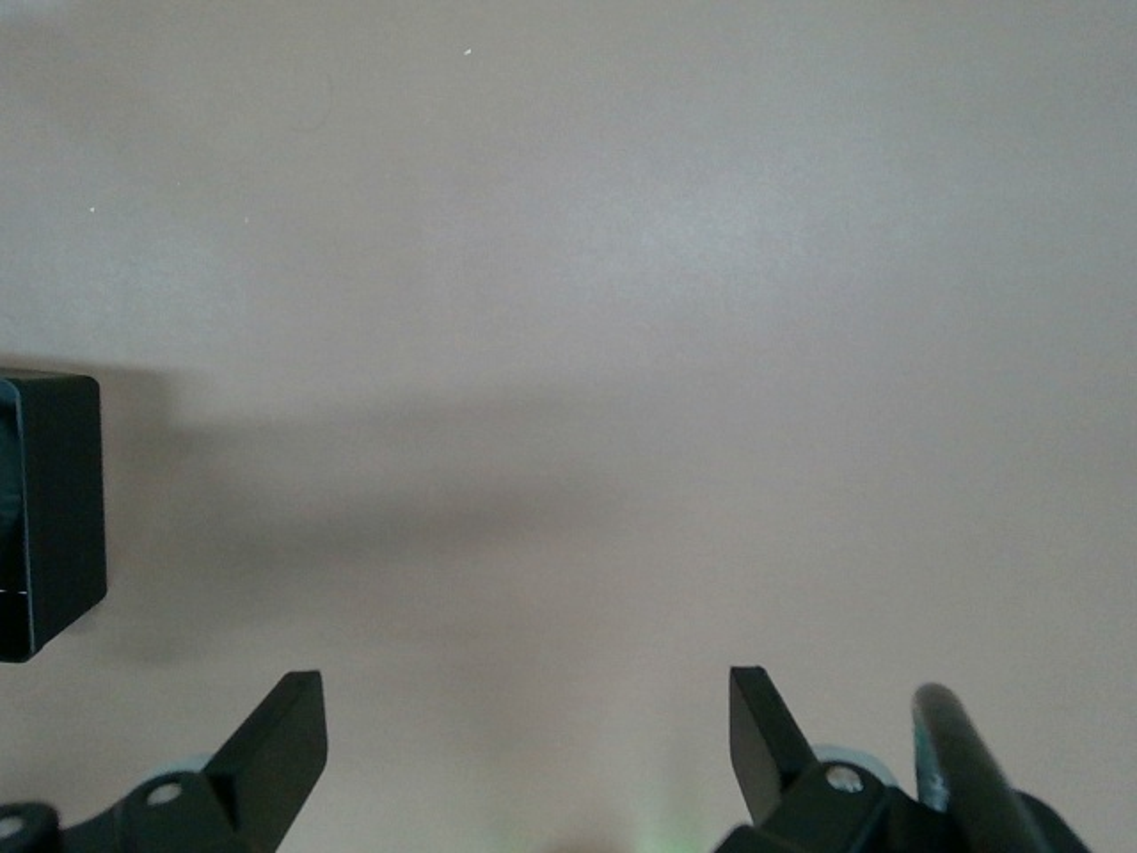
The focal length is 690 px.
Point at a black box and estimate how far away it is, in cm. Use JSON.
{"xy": [54, 541], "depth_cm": 58.2}
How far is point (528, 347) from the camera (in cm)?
61.6
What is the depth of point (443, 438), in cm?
63.4
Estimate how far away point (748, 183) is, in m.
0.584
